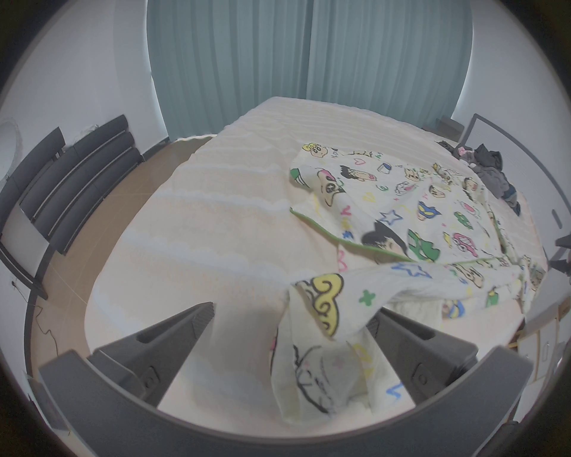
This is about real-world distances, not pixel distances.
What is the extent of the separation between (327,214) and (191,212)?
151mm

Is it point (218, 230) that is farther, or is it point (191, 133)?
point (191, 133)

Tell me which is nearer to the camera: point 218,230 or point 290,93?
point 218,230

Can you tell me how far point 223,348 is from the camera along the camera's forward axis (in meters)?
0.081

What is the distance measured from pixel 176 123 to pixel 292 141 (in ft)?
6.422

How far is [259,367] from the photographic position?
0.075 metres

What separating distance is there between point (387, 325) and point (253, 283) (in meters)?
0.091

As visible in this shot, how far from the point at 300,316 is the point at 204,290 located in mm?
73

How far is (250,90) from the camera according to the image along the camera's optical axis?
44.77 inches

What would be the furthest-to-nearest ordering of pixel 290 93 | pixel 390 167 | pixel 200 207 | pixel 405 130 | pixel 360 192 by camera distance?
pixel 290 93
pixel 405 130
pixel 390 167
pixel 360 192
pixel 200 207

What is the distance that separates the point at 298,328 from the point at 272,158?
0.244 meters

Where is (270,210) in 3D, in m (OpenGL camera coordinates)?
(-0.016, 0.019, -0.163)

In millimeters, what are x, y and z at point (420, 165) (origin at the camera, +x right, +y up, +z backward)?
(356, 165, -306)

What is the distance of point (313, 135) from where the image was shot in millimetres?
350

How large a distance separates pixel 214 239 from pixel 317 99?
160.8 centimetres

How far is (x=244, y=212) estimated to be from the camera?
0.525ft

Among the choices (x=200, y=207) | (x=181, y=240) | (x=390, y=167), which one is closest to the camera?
(x=181, y=240)

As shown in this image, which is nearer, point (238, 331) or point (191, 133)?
point (238, 331)

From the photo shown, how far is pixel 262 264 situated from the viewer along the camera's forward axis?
12.2 cm

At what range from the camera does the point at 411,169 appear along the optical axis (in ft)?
0.840

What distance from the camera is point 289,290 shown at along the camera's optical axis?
10.9 centimetres

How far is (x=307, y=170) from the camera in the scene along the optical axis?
0.598 feet

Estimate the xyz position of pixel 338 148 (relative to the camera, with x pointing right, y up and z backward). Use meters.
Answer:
(0.118, 0.177, -0.306)
